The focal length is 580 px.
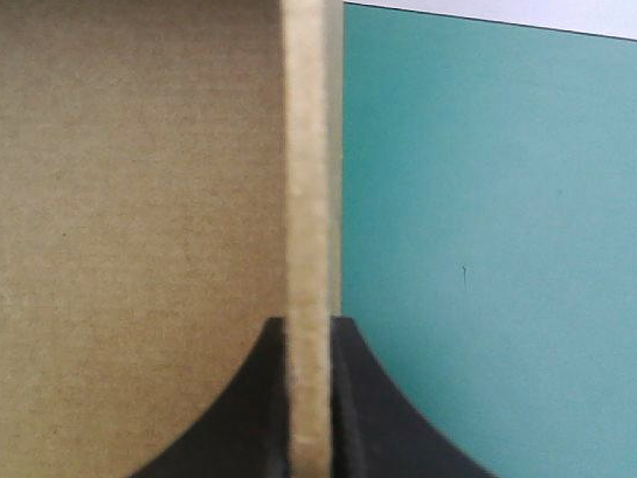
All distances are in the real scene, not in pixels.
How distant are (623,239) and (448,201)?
0.117 metres

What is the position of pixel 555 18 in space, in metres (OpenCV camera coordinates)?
(0.195, -0.182, 0.475)

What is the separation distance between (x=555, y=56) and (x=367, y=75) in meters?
0.149

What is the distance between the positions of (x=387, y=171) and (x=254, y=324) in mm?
297

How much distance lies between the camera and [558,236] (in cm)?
40.7

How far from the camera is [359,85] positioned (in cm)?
49.1

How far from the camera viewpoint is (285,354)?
0.101 m

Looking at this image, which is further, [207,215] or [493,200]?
[493,200]

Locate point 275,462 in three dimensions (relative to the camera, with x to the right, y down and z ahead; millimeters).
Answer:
(-5, 27, 72)

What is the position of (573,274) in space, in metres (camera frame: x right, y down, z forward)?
(0.171, 0.023, 0.396)

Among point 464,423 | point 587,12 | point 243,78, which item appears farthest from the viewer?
point 587,12

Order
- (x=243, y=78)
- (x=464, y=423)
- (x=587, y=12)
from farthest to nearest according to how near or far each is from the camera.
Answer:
(x=587, y=12)
(x=464, y=423)
(x=243, y=78)

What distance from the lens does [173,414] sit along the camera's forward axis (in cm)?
18.4

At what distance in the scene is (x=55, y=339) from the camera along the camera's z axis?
0.185 metres

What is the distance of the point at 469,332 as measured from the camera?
0.396 metres

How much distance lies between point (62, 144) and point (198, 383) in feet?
0.278

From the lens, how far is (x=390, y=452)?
0.244 feet

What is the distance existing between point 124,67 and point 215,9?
0.032m

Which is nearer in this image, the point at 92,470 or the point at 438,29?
the point at 92,470

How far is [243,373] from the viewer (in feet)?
0.312

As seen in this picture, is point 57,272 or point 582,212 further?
point 582,212

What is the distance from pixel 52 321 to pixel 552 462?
30.3 centimetres

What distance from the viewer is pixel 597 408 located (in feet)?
1.196
